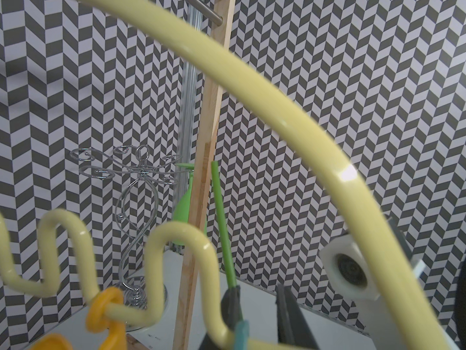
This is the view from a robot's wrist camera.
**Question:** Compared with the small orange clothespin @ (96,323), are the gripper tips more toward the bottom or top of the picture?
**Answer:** Top.

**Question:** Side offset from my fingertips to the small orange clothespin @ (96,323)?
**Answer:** 5.8 cm left.

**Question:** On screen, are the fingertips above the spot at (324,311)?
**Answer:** Yes.

